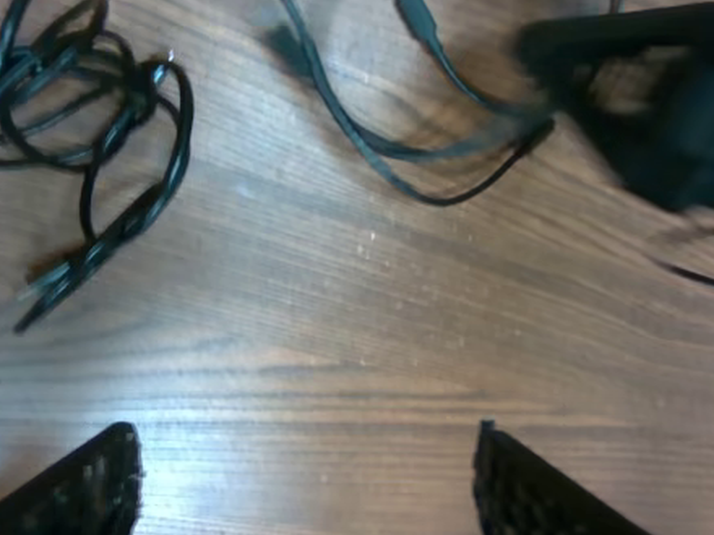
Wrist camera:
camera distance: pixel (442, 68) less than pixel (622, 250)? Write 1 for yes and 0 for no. 1
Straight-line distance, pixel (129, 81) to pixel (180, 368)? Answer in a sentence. A string stretched from pixel (129, 81) to pixel (180, 368) would measure 15.6 centimetres.
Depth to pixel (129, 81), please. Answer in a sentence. In this image, the depth of pixel (129, 81) is roughly 24.8 centimetres.
